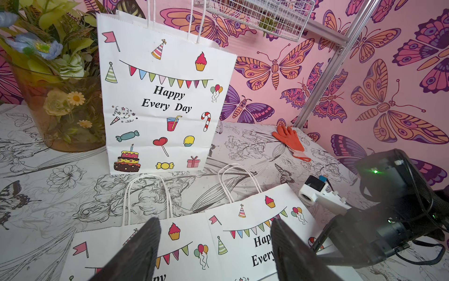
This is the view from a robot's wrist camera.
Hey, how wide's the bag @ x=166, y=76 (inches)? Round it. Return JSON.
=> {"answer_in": 8}
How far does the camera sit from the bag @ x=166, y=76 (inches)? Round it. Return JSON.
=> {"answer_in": 10}
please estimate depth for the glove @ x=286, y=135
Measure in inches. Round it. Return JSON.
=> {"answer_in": 28}
